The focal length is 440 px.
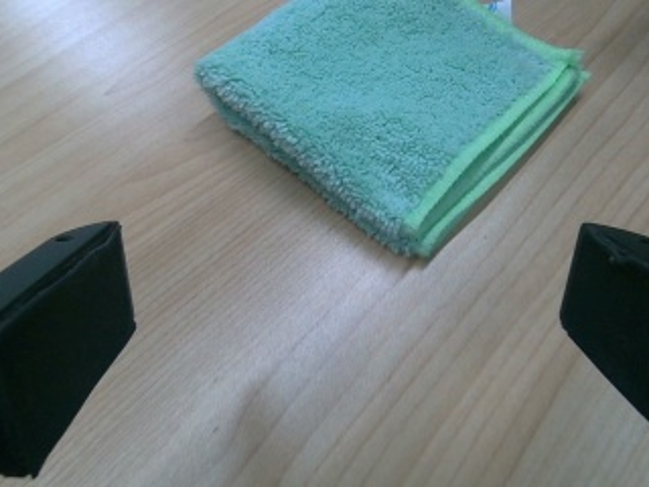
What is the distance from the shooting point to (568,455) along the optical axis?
136mm

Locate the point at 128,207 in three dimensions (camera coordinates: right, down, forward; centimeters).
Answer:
(-8.3, -1.5, 18.4)

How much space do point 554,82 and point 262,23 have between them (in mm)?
125

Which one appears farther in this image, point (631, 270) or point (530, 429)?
point (530, 429)

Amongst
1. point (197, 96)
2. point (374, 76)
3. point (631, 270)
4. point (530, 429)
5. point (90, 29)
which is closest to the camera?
point (631, 270)

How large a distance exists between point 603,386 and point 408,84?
131 mm

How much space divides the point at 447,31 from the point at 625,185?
0.099 meters

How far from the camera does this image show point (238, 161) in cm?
19.4

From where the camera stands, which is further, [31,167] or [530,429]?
[31,167]

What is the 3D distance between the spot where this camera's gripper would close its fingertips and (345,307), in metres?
0.051

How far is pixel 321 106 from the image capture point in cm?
17.0

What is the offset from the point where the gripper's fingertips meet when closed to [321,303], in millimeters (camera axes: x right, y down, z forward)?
(-10, 15, 49)

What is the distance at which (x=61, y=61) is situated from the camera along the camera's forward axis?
0.752ft

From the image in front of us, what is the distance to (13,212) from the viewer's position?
0.186 metres

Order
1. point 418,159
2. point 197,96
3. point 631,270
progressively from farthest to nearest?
point 197,96 > point 418,159 > point 631,270

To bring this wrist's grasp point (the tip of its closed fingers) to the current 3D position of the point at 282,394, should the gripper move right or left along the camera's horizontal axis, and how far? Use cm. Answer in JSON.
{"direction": "left", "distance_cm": 2.3}

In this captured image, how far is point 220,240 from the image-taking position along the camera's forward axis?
0.576ft

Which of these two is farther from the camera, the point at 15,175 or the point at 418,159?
the point at 15,175

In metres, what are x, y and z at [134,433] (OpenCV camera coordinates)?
(-0.063, 0.063, 0.143)

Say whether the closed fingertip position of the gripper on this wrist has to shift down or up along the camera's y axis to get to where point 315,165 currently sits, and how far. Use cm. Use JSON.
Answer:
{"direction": "up", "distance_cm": 3.6}

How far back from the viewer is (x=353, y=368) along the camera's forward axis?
0.150 m

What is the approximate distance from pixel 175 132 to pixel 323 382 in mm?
132

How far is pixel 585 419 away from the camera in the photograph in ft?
0.460

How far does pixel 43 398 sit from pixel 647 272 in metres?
0.092

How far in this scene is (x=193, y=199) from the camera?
185 mm

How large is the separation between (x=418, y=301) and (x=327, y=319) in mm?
34

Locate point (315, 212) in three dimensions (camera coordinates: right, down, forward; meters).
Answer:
(-0.004, -0.013, 0.180)
